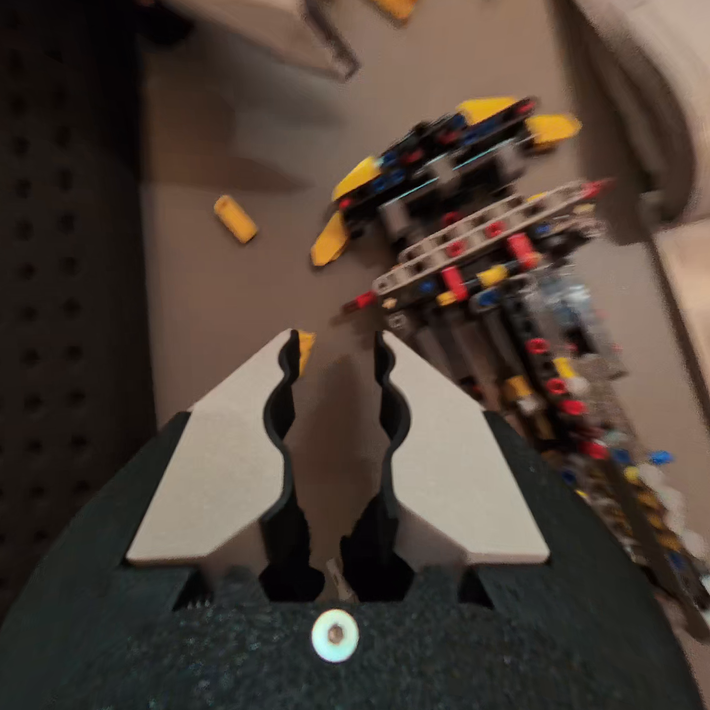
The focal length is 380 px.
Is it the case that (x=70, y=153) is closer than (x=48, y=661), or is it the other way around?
(x=48, y=661)

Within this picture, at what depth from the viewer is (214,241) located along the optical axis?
19.7 centimetres

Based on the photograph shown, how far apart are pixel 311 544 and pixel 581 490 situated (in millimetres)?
119

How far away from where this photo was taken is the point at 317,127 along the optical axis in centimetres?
19.5

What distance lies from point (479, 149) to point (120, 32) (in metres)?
0.20

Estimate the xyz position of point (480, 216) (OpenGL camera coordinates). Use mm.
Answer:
(51, 56, -160)

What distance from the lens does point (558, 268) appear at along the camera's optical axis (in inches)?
6.51

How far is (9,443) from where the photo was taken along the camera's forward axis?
0.18 metres

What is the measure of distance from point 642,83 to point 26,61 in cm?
28.1

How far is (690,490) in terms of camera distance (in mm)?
163

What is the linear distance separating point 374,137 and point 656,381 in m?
0.17

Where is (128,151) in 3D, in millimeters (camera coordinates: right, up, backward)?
(-118, 105, -198)

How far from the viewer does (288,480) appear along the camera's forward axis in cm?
7.5

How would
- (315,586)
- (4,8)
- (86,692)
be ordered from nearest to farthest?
(86,692)
(315,586)
(4,8)

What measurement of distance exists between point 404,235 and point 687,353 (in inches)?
5.15

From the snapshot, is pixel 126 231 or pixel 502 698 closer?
pixel 502 698

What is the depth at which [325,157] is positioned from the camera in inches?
7.61

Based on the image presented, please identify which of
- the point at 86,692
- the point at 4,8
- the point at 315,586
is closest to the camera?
the point at 86,692

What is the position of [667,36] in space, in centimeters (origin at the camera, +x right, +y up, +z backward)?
(11.5, 11.7, -15.1)

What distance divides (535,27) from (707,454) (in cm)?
20.4

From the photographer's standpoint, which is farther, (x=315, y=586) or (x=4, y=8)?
(x=4, y=8)

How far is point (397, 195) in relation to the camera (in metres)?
0.17

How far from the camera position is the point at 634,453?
0.15 metres
